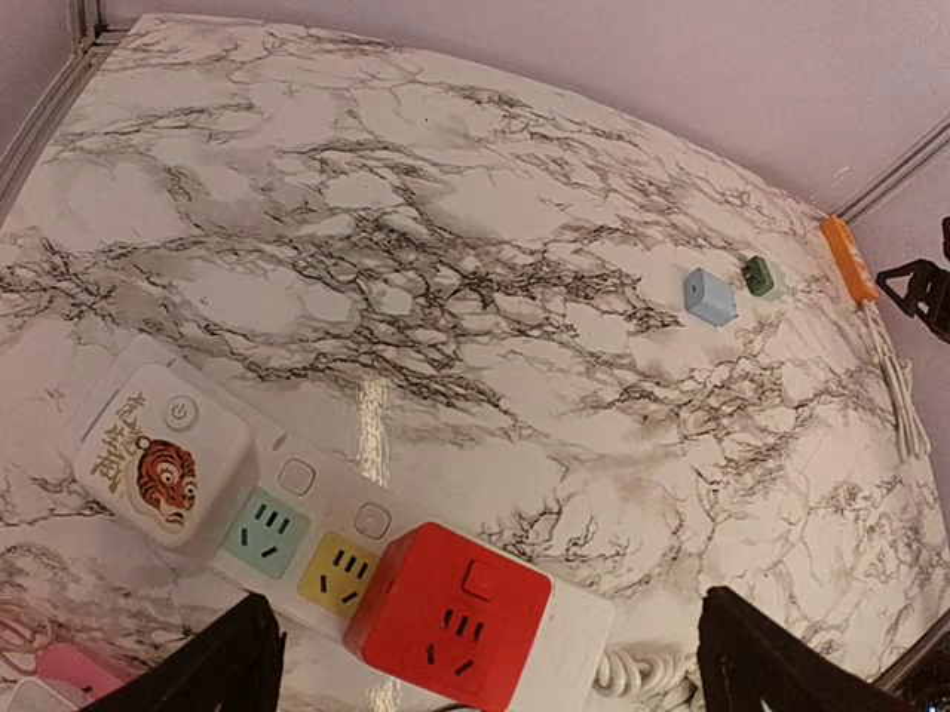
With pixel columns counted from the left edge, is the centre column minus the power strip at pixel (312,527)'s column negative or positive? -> positive
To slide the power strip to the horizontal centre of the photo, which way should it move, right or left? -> right
